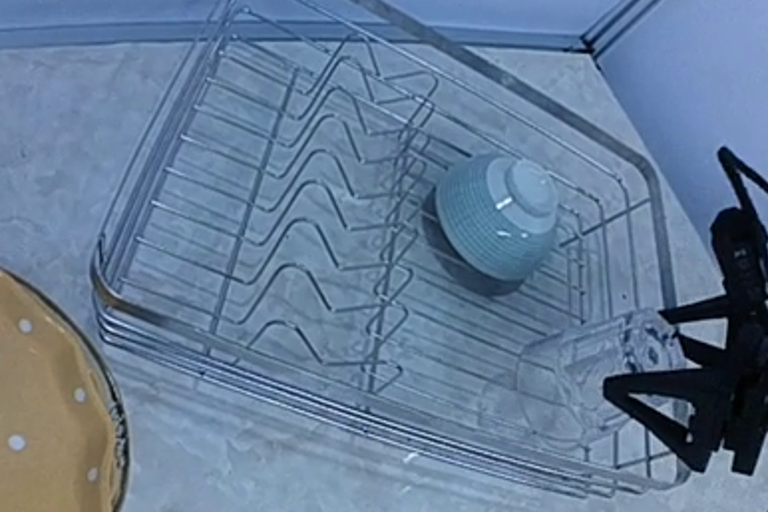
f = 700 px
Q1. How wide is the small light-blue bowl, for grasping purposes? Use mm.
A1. 93 mm

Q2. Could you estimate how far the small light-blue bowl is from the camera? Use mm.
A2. 535 mm

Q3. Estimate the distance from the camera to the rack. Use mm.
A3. 479 mm

